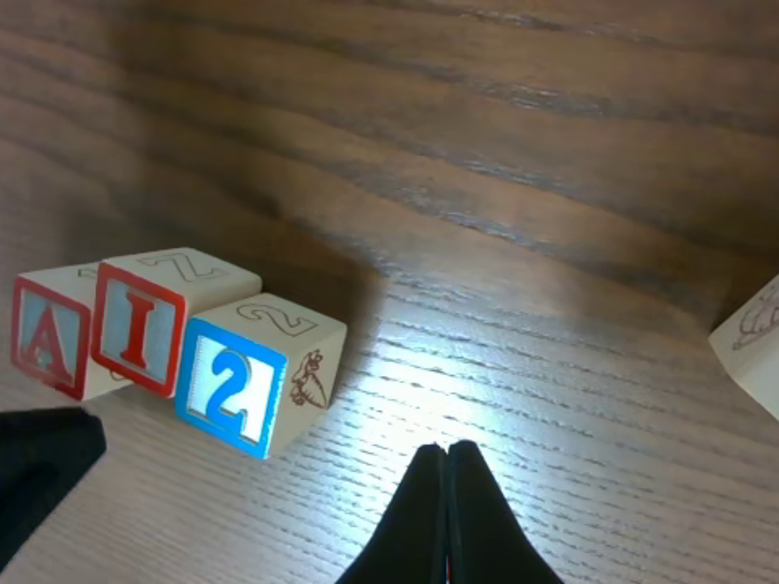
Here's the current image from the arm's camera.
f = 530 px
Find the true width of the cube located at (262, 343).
4 cm wide.
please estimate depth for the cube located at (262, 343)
It's about 12 cm away.
